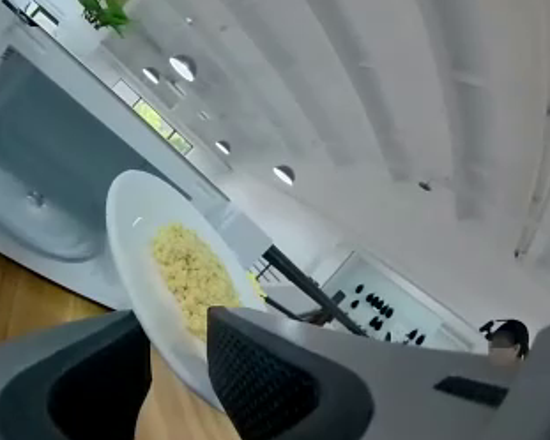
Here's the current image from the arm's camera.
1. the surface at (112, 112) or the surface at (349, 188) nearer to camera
Comparing how far the surface at (112, 112) and the surface at (349, 188) are from the camera, the nearer is the surface at (112, 112).
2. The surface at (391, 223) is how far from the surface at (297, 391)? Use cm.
The actual distance between the surface at (297, 391) and the surface at (391, 223) is close to 552 centimeters.
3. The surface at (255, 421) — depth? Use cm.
The surface at (255, 421) appears at a camera distance of 9 centimeters.
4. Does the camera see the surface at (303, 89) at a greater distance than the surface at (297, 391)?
Yes
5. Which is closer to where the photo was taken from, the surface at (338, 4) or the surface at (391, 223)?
Between the surface at (391, 223) and the surface at (338, 4), the nearer to the camera turns out to be the surface at (338, 4).
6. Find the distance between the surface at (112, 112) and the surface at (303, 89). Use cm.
From the surface at (112, 112) to the surface at (303, 89) it is 491 centimeters.
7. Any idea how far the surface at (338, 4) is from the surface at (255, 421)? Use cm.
The surface at (255, 421) lies at a distance from the surface at (338, 4) of about 378 centimeters.
